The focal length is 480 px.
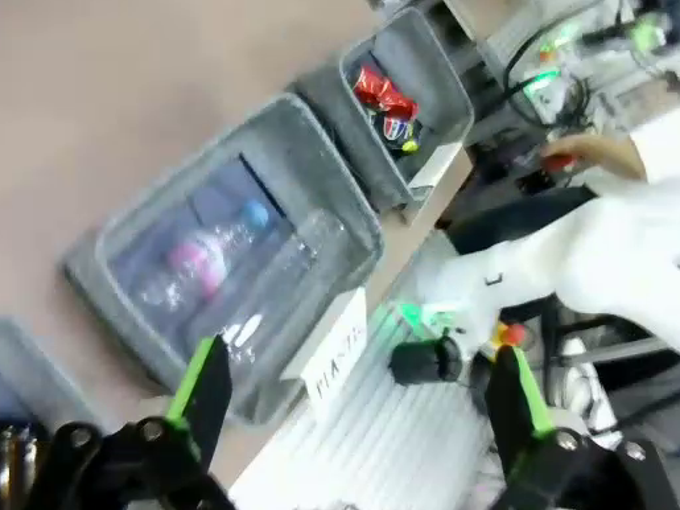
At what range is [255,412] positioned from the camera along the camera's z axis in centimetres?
43.4

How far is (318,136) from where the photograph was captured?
505mm

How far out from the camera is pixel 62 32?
1.418ft

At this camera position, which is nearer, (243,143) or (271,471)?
(243,143)

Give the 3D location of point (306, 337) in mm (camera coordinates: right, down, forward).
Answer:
(-36, 90, 515)

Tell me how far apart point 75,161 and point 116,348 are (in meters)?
0.189

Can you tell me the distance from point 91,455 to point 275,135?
481 millimetres

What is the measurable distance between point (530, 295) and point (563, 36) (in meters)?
1.425

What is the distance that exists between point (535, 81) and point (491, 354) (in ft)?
3.627

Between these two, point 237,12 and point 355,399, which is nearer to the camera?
point 237,12

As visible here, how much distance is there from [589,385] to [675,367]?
165.0cm

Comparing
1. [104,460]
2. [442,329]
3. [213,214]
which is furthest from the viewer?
[442,329]

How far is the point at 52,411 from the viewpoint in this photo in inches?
13.11

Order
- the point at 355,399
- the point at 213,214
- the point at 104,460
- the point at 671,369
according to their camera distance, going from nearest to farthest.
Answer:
1. the point at 104,460
2. the point at 213,214
3. the point at 355,399
4. the point at 671,369

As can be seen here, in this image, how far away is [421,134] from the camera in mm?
776

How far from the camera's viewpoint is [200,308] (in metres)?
0.473

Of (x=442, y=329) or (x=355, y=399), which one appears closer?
(x=355, y=399)

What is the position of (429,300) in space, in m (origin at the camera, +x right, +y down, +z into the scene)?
(0.170, 0.087, 0.895)

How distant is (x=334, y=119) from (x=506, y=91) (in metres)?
1.215

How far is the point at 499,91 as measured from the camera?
162.1 cm

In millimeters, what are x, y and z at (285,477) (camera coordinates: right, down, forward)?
(-76, 321, 639)

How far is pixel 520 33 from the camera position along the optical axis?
170.7cm

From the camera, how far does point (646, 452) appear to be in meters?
0.086
